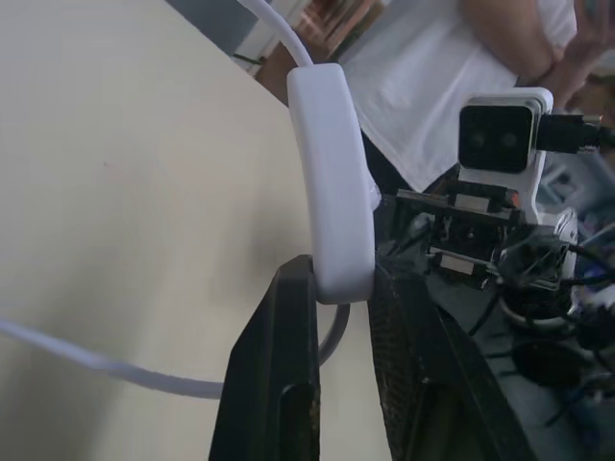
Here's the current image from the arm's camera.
Operator: What depth does the camera see point (295, 74) at? In millimeters, please.
Robot: 92 mm
Operator: dist point (325, 223) to point (564, 304)? In millimeters, please.
Robot: 261 mm
Operator: Which is at less depth: point (421, 55) or point (564, 304)?
Robot: Point (564, 304)
Operator: Note to self: check how much farther point (528, 209) is from the camera than point (325, 223). In millimeters, please.
Robot: 147 mm
Operator: how far between point (421, 55) and point (341, 160)
In millimeters, please.
Robot: 744 mm
Operator: Tell me if point (341, 160) is beyond 200 mm from the camera. (yes/no)
Robot: No
